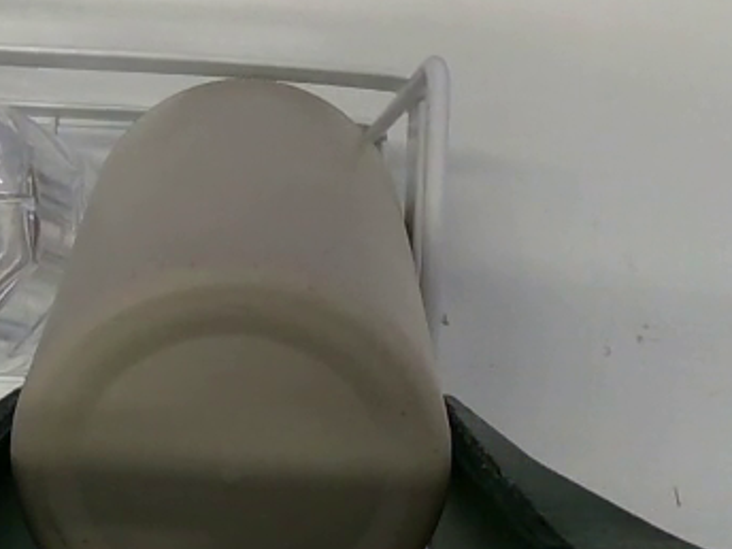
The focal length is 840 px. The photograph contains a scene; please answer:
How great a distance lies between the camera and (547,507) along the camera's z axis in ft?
0.309

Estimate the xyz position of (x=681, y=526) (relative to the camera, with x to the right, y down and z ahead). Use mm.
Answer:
(128, 103, 349)

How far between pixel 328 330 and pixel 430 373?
0.018 m

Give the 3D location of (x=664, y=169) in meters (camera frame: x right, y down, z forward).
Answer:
(0.121, -0.042, 0.355)

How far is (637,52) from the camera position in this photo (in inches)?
13.99

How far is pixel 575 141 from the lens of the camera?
348mm

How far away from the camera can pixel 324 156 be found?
0.143m

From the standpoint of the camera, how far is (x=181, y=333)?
10.4cm

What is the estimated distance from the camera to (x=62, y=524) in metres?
0.108

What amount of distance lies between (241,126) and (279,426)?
0.195 feet

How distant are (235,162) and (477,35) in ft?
0.767

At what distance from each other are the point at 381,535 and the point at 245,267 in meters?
0.042

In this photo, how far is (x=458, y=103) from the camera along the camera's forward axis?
0.340 metres

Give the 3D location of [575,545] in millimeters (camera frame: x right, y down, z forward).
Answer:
(20, 27, 83)

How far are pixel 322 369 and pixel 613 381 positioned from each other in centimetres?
26.2

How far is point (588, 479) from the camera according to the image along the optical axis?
342 millimetres

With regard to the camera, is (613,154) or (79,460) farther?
(613,154)

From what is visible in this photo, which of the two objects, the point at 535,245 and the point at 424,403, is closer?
the point at 424,403

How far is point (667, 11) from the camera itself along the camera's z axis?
359 mm

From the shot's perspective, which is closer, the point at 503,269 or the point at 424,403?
the point at 424,403

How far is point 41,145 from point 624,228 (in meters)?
0.243
